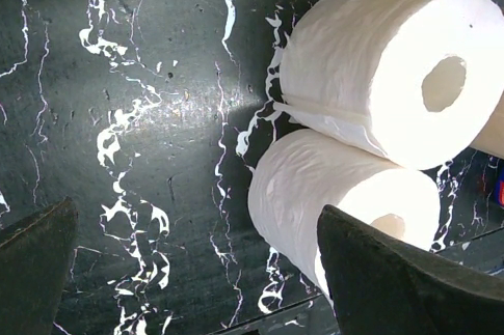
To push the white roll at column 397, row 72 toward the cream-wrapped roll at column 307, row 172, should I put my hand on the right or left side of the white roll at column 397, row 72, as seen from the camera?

Right.

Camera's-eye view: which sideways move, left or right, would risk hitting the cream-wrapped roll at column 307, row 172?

Right.

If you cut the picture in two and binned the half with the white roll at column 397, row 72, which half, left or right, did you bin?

Right.

